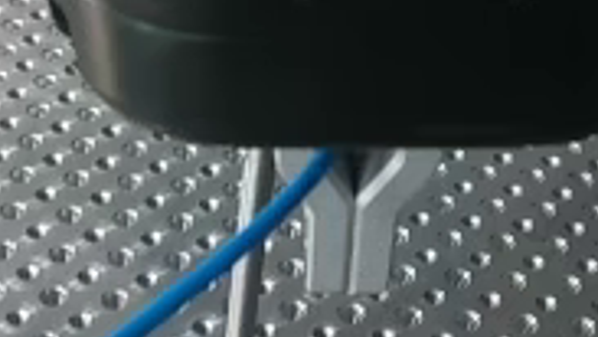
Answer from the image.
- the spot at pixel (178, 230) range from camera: 35.5 cm
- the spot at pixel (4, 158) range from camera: 37.6 cm
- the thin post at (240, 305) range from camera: 26.6 cm
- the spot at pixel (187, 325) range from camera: 32.1 cm
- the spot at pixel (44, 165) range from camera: 37.3 cm
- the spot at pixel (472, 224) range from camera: 38.0 cm
